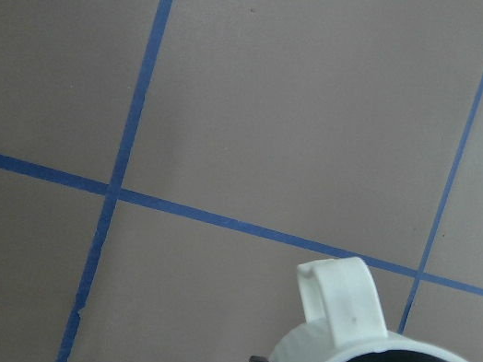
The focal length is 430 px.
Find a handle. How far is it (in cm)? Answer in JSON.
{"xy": [337, 287], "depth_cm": 15.3}
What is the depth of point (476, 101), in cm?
52.7
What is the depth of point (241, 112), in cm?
38.7
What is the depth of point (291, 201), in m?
0.428
